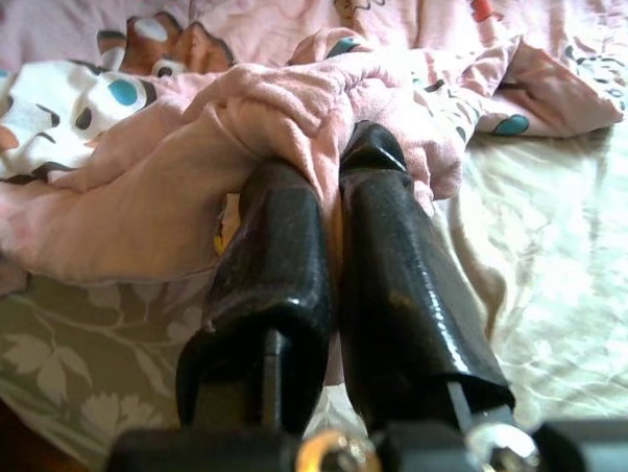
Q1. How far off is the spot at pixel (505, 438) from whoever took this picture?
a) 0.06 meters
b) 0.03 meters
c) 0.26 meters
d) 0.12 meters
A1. a

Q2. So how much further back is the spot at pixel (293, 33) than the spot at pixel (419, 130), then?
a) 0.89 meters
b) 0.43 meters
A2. b

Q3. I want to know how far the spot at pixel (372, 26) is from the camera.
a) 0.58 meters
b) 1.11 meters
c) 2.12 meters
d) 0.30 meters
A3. a

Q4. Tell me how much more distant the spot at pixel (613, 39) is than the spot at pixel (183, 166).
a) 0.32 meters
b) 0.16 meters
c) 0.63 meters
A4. c

